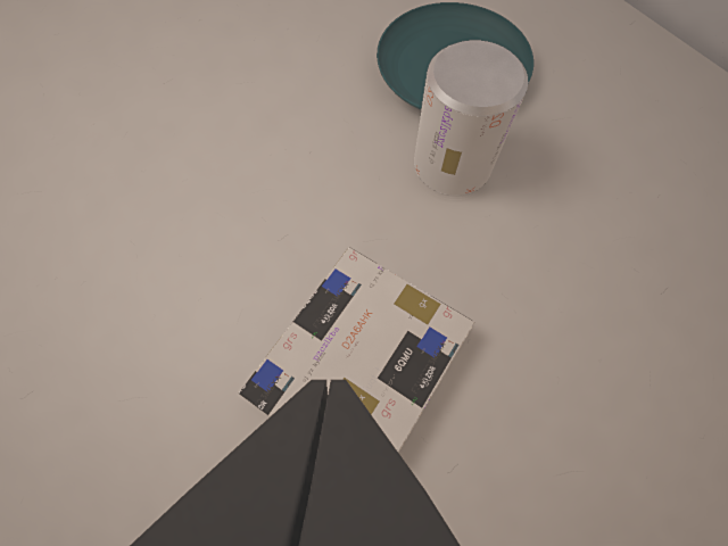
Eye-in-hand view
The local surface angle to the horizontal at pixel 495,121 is 90 degrees.
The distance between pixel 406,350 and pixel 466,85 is 20 cm.
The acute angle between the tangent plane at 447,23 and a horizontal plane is 28 degrees.
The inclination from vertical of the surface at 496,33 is 58 degrees.
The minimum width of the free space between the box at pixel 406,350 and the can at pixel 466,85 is 10 cm.
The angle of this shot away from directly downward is 23 degrees.
